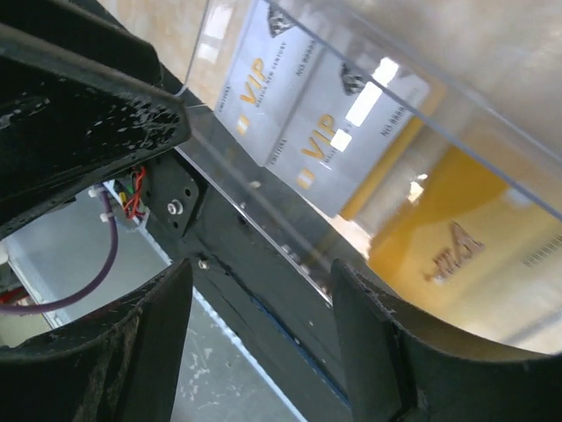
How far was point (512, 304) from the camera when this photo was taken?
0.17 metres

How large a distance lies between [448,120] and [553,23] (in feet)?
0.16

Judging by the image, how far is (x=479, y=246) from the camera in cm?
16.2

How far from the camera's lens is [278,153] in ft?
0.72

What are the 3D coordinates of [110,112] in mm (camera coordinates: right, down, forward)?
(-43, -24, 93)

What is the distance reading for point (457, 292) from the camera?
175 millimetres

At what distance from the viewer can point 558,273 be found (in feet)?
0.53

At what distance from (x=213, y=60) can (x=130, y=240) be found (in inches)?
8.93

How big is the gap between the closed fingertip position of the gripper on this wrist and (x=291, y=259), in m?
0.12

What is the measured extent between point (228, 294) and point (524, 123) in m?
0.24

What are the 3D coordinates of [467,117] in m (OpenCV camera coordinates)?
(0.083, -0.042, 0.171)

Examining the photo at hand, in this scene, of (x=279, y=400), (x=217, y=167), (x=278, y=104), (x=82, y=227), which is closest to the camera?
(x=278, y=104)

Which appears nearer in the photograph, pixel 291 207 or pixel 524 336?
pixel 524 336

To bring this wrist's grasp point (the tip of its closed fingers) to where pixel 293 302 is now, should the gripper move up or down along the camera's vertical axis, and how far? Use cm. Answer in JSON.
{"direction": "down", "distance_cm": 4.6}

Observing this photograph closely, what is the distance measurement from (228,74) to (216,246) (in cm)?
14.4

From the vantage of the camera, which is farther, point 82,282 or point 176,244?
point 82,282

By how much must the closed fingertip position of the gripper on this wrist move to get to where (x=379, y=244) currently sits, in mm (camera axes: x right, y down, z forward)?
(57, -5, 43)

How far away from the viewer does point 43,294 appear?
0.66 m

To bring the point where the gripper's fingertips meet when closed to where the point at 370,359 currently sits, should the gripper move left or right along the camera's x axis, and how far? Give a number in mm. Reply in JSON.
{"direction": "right", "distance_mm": 29}

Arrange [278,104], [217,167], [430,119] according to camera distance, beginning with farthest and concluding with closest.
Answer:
1. [217,167]
2. [278,104]
3. [430,119]

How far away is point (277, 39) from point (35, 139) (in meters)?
0.14

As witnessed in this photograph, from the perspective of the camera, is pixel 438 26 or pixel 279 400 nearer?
pixel 438 26

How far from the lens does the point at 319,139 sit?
201 mm

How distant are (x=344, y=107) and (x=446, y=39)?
0.05 m

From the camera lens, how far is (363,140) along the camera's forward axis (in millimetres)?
189

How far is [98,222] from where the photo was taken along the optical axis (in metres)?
0.43

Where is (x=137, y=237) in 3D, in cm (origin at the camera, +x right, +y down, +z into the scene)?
(-14.7, 2.7, 38.5)
